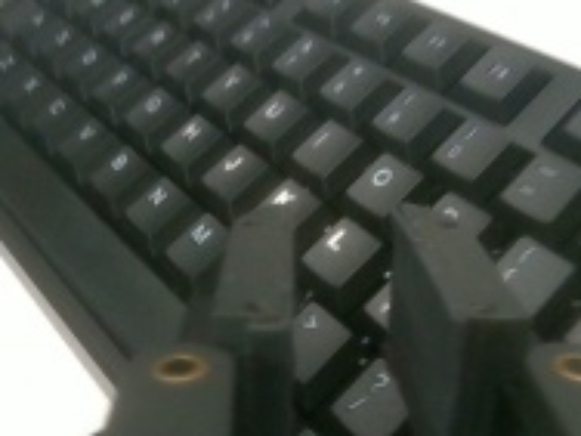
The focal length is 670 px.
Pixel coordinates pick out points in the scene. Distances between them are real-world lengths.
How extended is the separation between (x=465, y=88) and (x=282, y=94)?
1.85 inches

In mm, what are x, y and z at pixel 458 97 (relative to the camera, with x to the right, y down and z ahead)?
(41, -30, 165)

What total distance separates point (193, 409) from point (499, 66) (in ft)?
0.427

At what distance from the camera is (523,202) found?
0.140 meters

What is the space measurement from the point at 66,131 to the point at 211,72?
0.152 ft

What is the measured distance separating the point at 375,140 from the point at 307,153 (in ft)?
0.056

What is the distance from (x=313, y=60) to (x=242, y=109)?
0.024m

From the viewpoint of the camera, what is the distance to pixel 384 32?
18.0 cm

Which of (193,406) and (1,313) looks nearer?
(193,406)

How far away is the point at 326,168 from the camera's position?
0.524ft

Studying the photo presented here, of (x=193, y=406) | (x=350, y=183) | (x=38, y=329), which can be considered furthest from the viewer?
(x=38, y=329)

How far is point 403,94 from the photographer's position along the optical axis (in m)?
0.167

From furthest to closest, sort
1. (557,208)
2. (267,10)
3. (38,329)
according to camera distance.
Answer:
1. (267,10)
2. (38,329)
3. (557,208)

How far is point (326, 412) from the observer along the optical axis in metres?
0.130

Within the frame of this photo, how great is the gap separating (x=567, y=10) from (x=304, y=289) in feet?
0.401

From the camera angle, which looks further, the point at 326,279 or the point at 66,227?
the point at 66,227

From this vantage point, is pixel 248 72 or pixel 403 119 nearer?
pixel 403 119

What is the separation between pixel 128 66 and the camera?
0.213m

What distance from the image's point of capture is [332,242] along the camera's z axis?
148 mm

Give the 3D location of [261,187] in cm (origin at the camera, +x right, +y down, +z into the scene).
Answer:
(-0.7, -0.8, 16.5)

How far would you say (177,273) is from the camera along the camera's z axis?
15.8 cm

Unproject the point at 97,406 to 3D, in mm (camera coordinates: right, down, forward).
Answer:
(-47, 46, 164)

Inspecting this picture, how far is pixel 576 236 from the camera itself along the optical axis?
0.136 m
